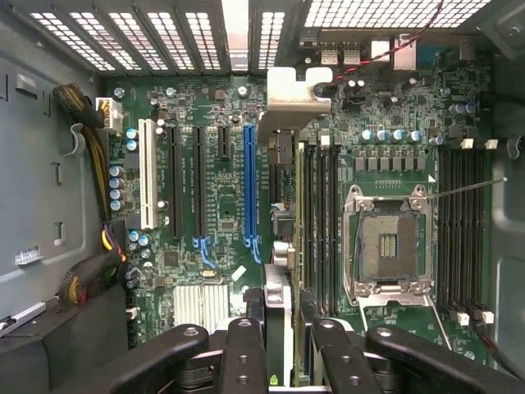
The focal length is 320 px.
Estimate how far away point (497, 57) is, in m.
0.266
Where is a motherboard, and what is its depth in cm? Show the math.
Pixel: (205, 196)
Edge pixels: (112, 206), (488, 211)
Size in pixels = √((488 - 112)² + (211 - 206)²) = 376 px
True size ≈ 31.5 cm
Depth = focal length · true size / size in pixels = 320 · 31.5 / 376 = 26.8 cm
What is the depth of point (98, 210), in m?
0.257
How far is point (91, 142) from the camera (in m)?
0.238
